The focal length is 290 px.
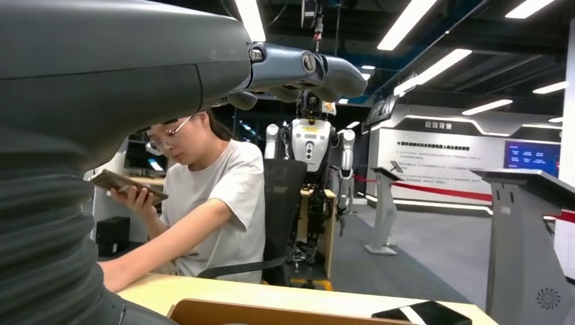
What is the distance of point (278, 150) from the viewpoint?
252.5 cm
